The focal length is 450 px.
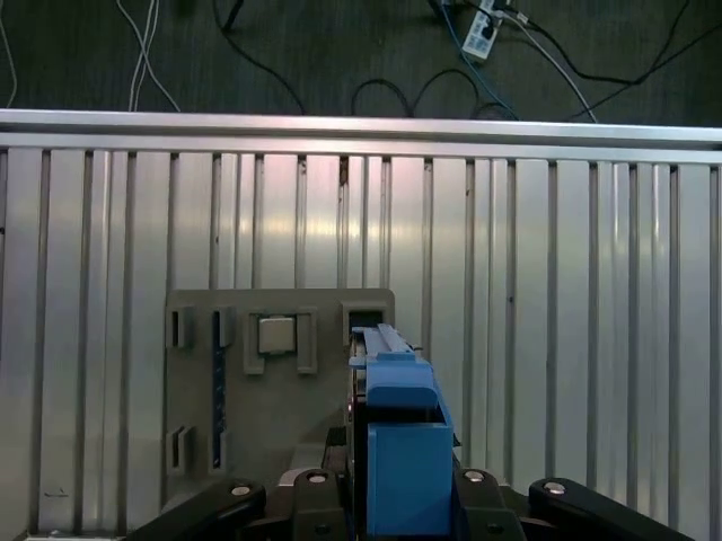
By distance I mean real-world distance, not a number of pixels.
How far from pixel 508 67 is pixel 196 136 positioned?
1152 mm

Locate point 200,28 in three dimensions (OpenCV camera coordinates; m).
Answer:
(-0.453, -0.707, 1.269)

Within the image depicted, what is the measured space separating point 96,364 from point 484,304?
367 mm

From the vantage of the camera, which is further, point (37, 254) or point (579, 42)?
point (579, 42)

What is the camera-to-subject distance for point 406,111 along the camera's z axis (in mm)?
1277

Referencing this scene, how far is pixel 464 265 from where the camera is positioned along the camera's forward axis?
424mm

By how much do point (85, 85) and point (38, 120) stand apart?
105.2 cm

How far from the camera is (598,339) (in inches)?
16.67

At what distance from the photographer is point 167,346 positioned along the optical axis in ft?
1.262

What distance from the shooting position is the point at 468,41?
127.4cm

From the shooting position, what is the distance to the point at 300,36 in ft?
4.172

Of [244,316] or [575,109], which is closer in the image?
[244,316]

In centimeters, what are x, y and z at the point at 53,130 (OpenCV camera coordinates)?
(-28.9, -13.8, 42.0)

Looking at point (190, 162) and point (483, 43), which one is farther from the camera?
point (483, 43)

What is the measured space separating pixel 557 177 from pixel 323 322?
10.35 inches

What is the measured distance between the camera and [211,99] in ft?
4.144

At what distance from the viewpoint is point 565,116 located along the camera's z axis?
4.259 ft

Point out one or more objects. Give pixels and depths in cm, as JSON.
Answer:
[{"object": "blue carrier", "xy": [401, 440], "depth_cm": 10.8}, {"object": "fixture", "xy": [260, 395], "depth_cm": 40.7}]
